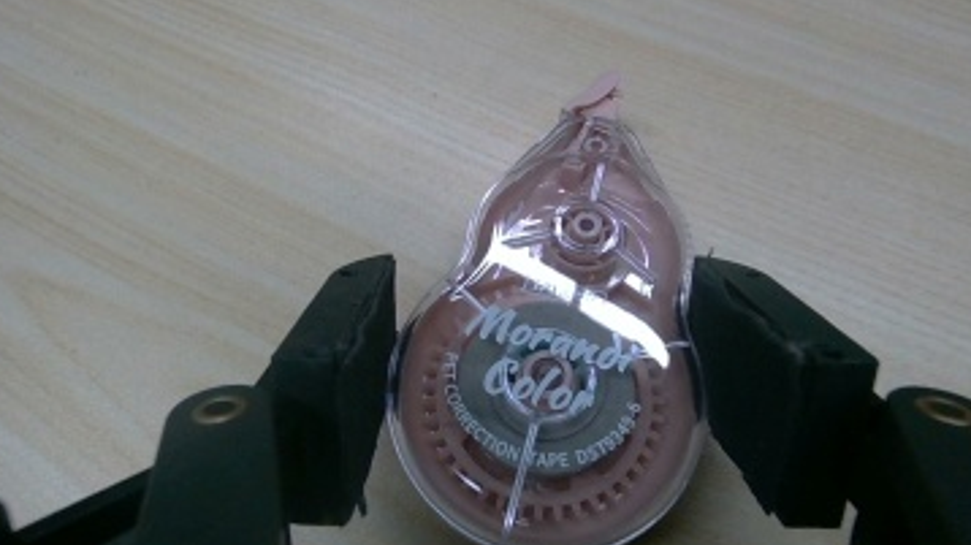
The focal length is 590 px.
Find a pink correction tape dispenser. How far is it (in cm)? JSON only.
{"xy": [554, 372], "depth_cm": 7.9}
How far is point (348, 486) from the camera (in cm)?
7.0
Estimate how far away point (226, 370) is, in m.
0.117
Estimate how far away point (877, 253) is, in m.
0.122
